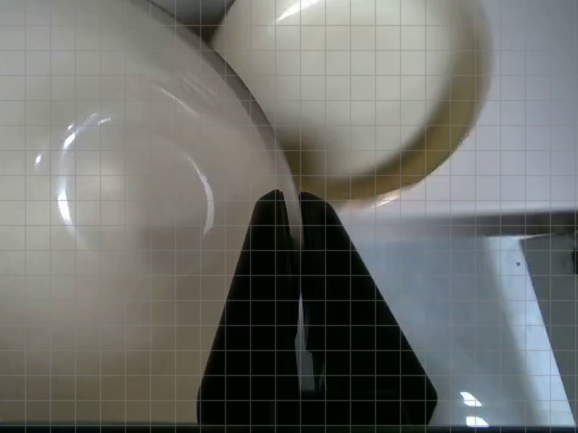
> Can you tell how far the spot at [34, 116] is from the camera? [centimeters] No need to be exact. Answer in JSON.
{"value_cm": 16}
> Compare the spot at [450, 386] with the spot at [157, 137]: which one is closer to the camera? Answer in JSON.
{"value": "spot at [157, 137]"}
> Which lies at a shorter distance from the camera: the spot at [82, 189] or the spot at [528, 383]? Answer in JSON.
{"value": "spot at [82, 189]"}
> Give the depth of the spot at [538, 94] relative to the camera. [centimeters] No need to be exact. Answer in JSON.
{"value_cm": 23}
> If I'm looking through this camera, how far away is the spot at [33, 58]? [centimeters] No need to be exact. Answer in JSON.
{"value_cm": 15}
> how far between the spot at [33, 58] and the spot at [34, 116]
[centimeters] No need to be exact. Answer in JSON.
{"value_cm": 3}
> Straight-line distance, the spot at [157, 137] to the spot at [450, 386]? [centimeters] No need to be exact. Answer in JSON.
{"value_cm": 60}
